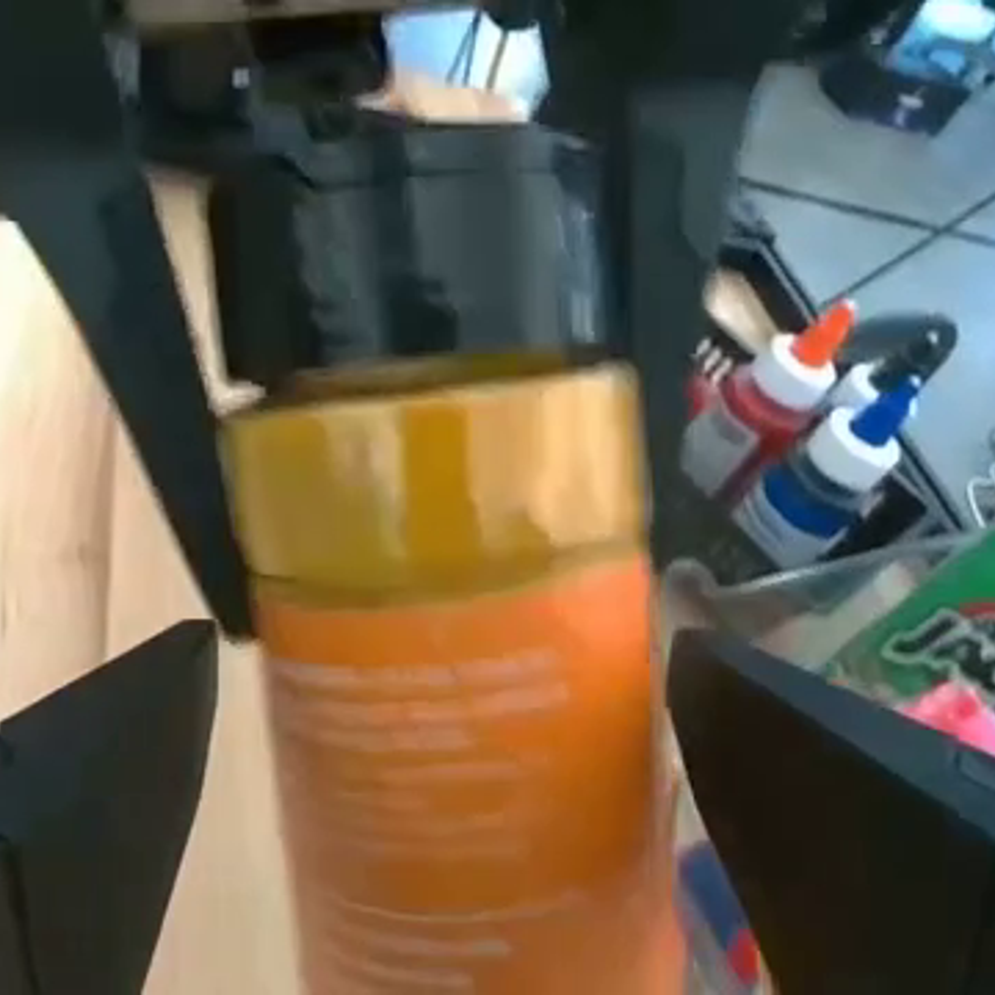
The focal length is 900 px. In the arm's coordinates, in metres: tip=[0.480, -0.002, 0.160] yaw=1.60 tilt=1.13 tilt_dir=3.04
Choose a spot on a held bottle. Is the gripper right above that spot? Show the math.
Held bottle: at (451, 637)
Spot straight below the gripper: (465, 654)
Gap right in the image ~ -0.008 m
Gap up in the image ~ -0.011 m
Image right, in the arm's axes = (cos(yaw), sin(yaw)) = (cos(1.60), sin(1.60)) = (-0.029, 1.000)
Image up, in the arm's axes = (-sin(yaw), cos(yaw)) = (-1.000, -0.029)
Move = gap right * image right + gap up * image up = -0.008 * (-0.029, 1.000) + (-0.011) * (-1.000, -0.029) = (0.011, -0.008) m
New position = tip + move = (0.480, -0.002) + (0.011, -0.008) = (0.491, -0.010) m
Length of the move = sqrt(0.011**2 + (-0.008)**2) = 0.014 m
Lined up (within 0.02 m)? 0.014 < 0.02, so yes
